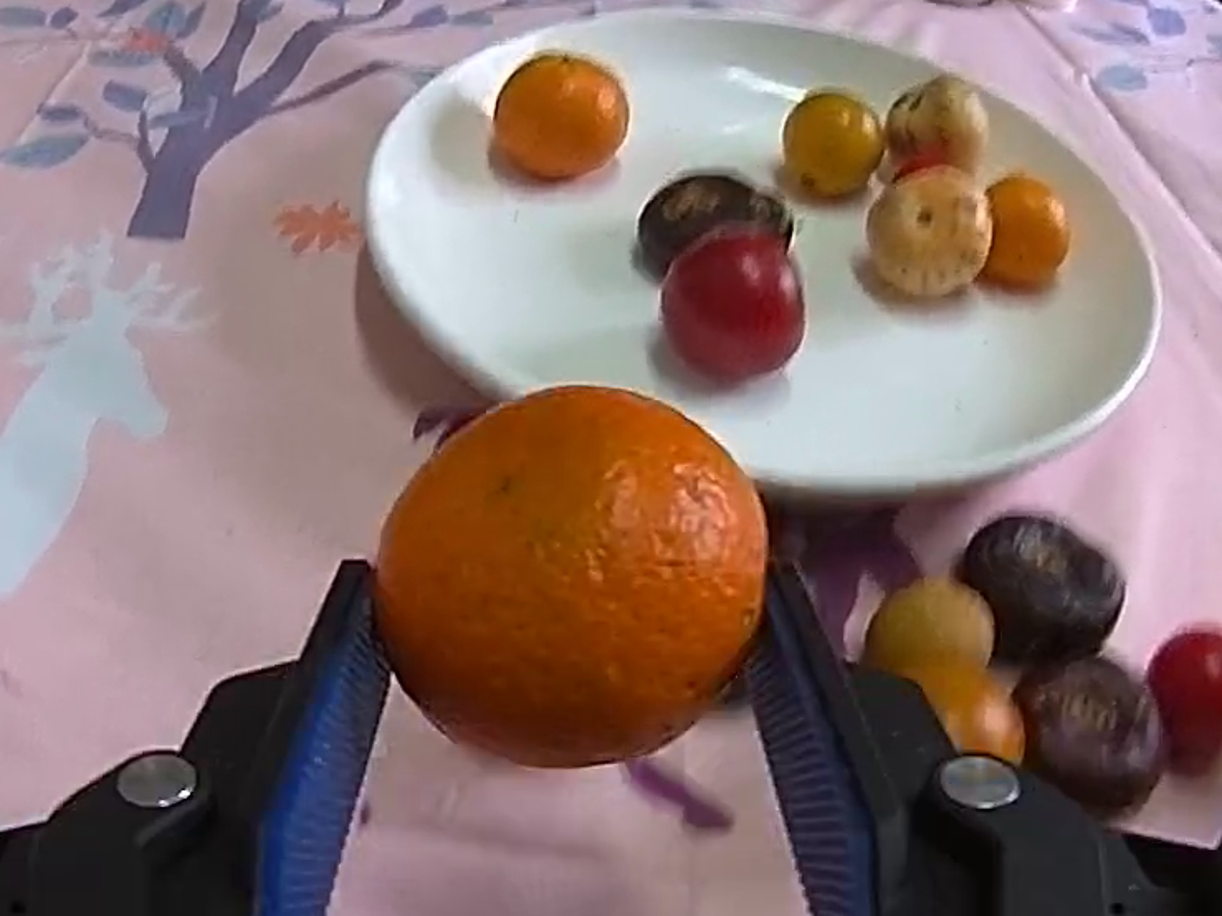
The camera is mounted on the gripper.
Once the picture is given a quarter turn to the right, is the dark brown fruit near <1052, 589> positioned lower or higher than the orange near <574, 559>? lower
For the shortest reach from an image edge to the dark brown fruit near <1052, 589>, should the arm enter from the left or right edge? right
